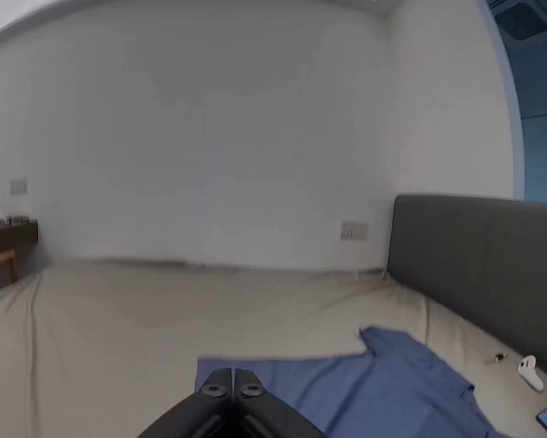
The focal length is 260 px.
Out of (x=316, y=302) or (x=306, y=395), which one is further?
(x=316, y=302)

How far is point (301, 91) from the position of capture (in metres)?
1.439

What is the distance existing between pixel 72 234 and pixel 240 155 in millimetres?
1124

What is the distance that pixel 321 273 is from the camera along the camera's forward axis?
144.8 cm

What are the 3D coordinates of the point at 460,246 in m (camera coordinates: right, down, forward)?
(0.816, 0.086, 0.950)

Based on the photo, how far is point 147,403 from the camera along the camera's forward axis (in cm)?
35.8

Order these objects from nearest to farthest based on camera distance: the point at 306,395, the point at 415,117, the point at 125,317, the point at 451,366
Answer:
1. the point at 306,395
2. the point at 451,366
3. the point at 125,317
4. the point at 415,117

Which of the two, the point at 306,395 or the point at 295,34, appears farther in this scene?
the point at 295,34

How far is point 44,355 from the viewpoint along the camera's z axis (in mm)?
396

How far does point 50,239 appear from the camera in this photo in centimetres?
122.6

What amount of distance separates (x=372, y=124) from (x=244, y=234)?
1048mm

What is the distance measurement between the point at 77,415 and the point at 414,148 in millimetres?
1806

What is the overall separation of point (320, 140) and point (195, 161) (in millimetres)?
713

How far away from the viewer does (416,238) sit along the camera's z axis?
127.7 centimetres

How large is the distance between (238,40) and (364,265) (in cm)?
158.2

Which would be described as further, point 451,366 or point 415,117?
point 415,117

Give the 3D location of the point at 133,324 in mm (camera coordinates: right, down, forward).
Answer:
(-410, 308, 646)

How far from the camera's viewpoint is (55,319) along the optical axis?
57.3 centimetres

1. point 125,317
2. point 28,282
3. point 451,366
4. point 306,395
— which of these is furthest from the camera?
point 28,282

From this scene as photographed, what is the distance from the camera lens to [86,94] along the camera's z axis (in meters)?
1.222

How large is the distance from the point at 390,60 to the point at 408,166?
783 mm

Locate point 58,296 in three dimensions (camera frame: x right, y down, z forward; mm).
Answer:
(-820, 276, 730)

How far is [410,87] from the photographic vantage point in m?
1.381
